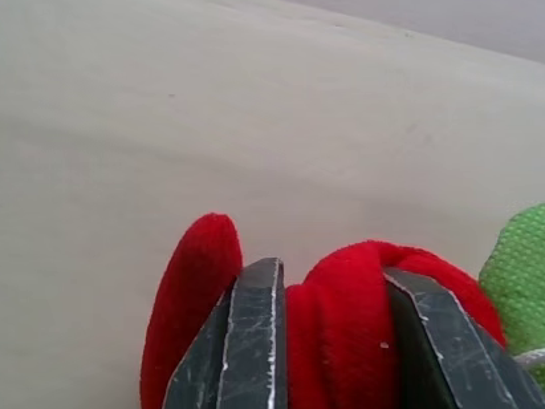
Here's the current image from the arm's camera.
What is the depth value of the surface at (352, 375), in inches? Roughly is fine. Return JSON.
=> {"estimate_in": 3}
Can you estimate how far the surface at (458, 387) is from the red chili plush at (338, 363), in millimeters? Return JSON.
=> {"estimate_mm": 18}
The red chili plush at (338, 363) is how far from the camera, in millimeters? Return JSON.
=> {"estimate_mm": 73}
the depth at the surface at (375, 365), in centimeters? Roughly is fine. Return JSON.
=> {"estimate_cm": 7}
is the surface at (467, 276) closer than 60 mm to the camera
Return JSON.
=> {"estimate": false}
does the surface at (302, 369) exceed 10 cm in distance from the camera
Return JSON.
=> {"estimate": false}
